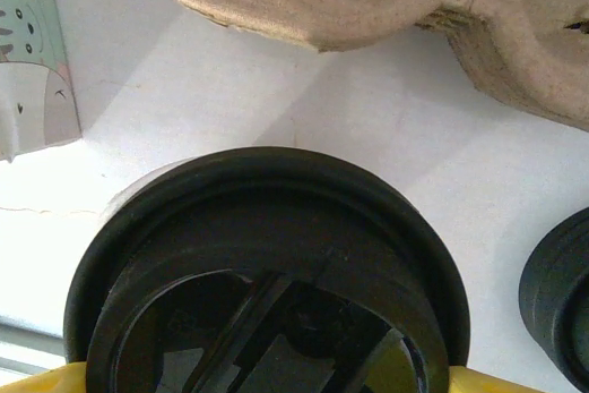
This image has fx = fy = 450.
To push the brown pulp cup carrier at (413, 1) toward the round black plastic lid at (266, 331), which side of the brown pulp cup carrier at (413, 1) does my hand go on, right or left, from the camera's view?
Right.
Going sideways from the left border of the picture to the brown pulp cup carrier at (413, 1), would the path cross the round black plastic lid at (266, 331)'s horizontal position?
Yes.
